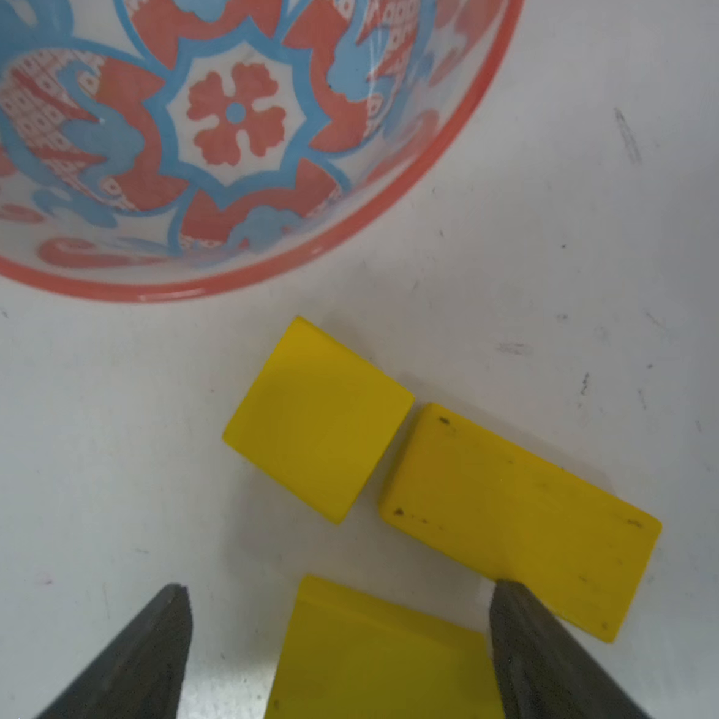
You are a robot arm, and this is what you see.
Please state whether the patterned bowl located at (135,141) is down or up from the yellow cube located at (315,424) in the image frame.

up

Which way do we move the yellow block located at (498,508) to line it up with the gripper, right or left in the photo?

left

Which horizontal direction in the frame leads the yellow block located at (498,508) to the yellow cube located at (315,424)?

left

Determine whether the patterned bowl located at (135,141) must move left or right to become horizontally centred in the image.

right

Answer down or up: on screen, which way is the patterned bowl located at (135,141) from the yellow block located at (498,508)?

up

